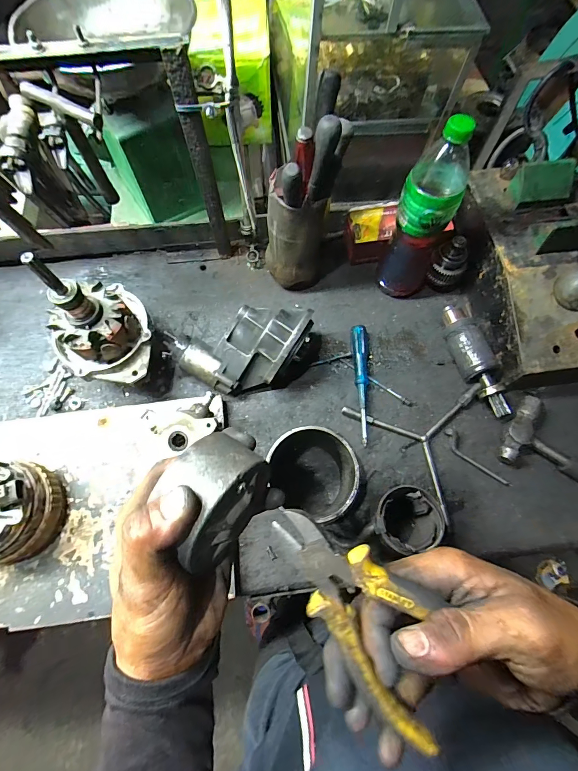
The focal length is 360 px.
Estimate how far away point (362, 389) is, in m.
0.550
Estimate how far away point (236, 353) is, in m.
0.484
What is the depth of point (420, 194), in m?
0.487
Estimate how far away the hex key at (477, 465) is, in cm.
52.6
